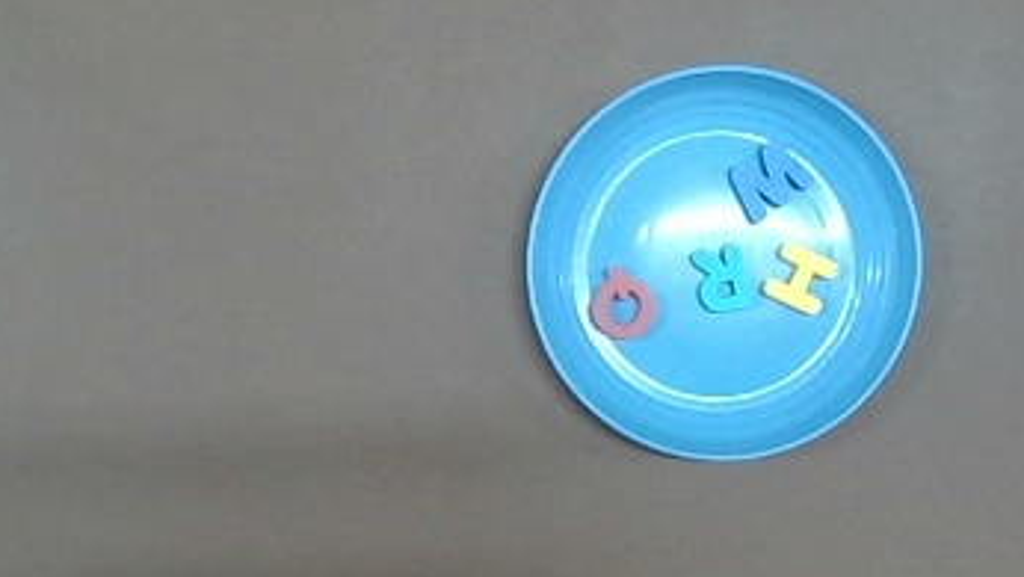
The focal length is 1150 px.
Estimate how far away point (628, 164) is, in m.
0.58
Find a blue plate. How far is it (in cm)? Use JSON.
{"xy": [726, 232], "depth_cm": 58.5}
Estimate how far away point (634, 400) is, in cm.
58.7
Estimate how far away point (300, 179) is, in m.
0.59
